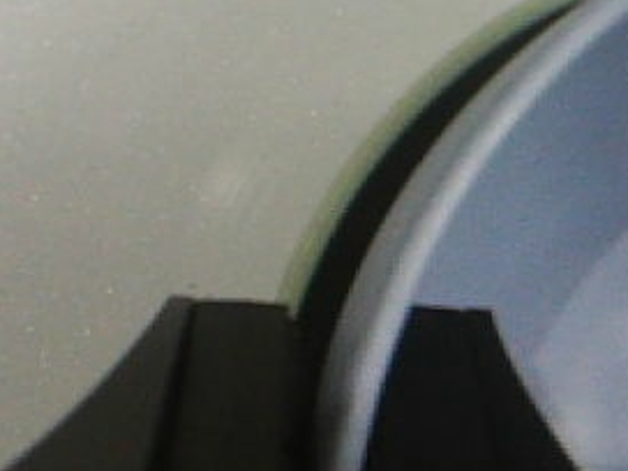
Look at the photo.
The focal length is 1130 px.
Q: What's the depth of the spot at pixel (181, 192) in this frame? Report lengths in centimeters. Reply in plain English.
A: Roughly 18.7 cm.
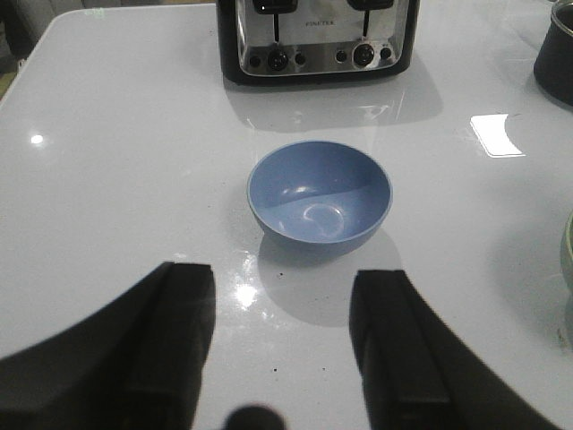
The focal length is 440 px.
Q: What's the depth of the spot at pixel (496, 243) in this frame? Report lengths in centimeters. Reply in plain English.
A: Roughly 42.7 cm.
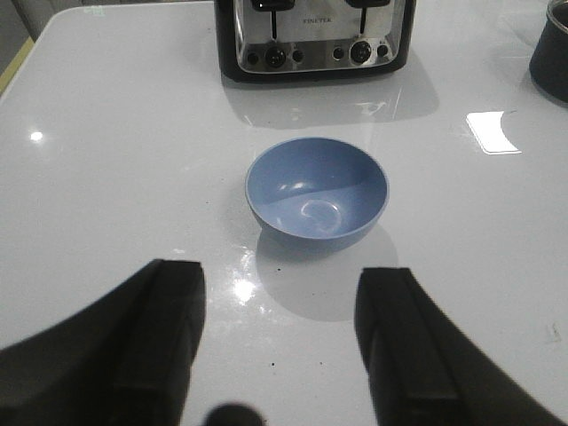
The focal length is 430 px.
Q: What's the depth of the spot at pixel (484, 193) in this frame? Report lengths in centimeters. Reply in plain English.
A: Roughly 46.9 cm.
